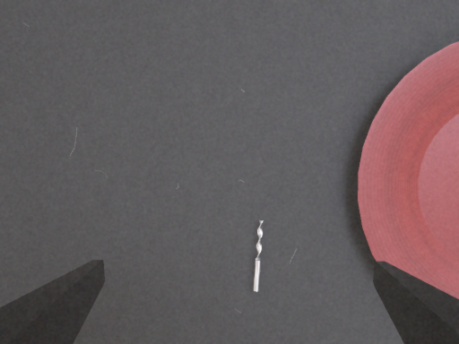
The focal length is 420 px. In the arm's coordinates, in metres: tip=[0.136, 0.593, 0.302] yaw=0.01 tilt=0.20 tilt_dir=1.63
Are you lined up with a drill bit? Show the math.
Drill bit: pixel (257, 259)
Where the gripper would land: (240, 210)
Offset right in the picture ~ 0.015 m
Offset up in the picture ~ -0.040 m
Picture right, in the arm's axes = (cos(yaw), sin(yaw)) = (cos(0.01), sin(0.01)) = (1.000, 0.010)
Picture up, in the arm's axes = (-sin(yaw), cos(yaw)) = (-0.010, 1.000)
Move = offset right * picture right + offset up * picture up = 0.015 * (1.000, 0.010) + (-0.040) * (-0.010, 1.000) = (0.015, -0.040) m
Goal = tip + move = (0.136, 0.593) + (0.015, -0.040) = (0.151, 0.553) m
Length of the move = sqrt(0.015**2 + (-0.040)**2) = 0.043 m
Lined up (within 0.02 m)? 0.043 >= 0.02, so no
